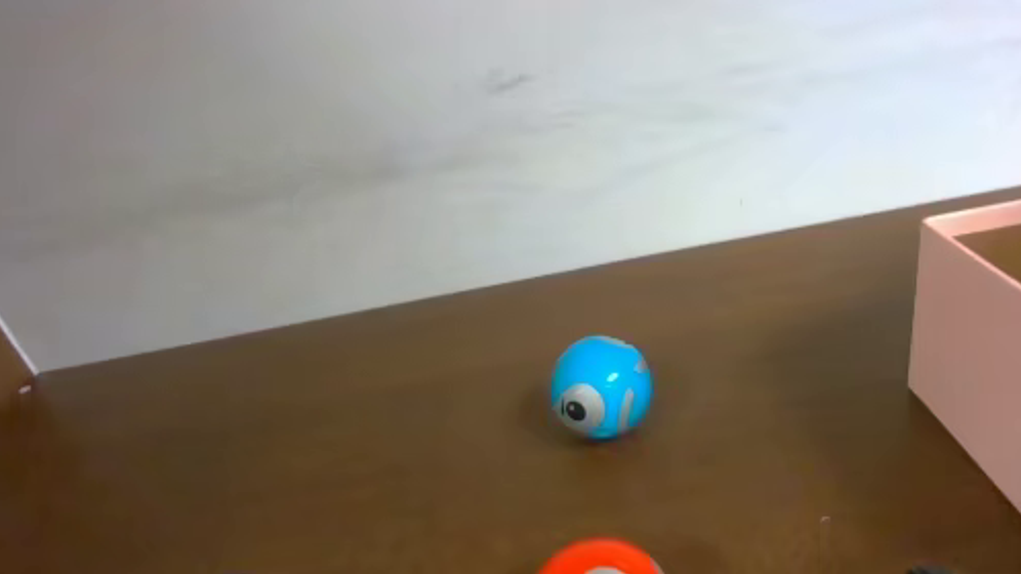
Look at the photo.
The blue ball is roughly 2.2 in across.
